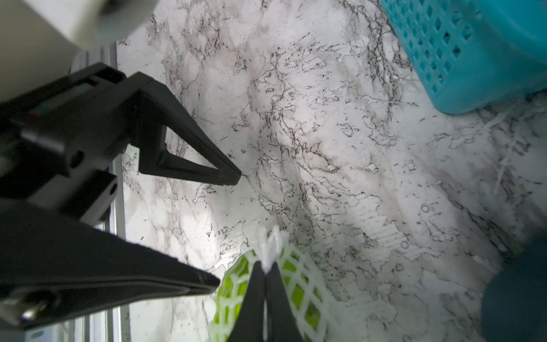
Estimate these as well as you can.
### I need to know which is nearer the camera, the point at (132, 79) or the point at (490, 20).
the point at (490, 20)

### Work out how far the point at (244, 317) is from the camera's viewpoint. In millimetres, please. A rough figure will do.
approximately 63 millimeters

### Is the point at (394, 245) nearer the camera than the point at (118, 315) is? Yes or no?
yes

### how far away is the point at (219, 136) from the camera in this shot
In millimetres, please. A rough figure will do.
approximately 206 millimeters

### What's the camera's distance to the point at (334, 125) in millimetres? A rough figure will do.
approximately 179 millimeters

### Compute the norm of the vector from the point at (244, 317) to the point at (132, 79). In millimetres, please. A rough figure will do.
approximately 132 millimeters

